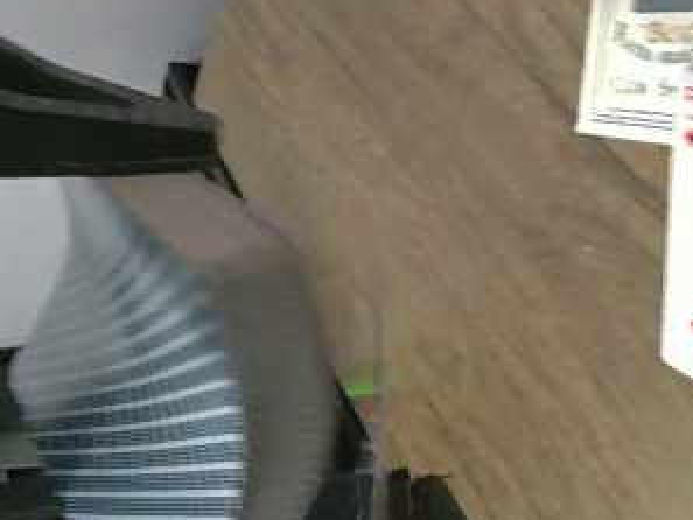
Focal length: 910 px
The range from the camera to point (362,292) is 0.42 meters.
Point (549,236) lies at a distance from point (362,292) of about 0.13 meters.
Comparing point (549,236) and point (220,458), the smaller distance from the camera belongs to point (220,458).
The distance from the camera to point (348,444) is 0.41 meters.
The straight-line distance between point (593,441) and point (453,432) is 0.08 meters.
